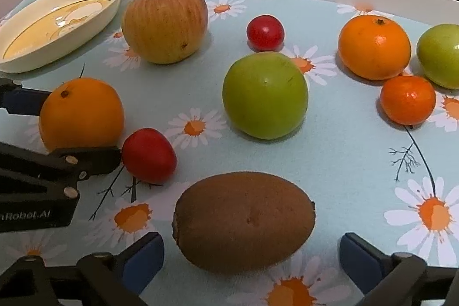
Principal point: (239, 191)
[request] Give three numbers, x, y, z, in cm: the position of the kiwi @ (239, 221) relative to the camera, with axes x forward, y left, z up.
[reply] (13.5, 0.4, -2.6)
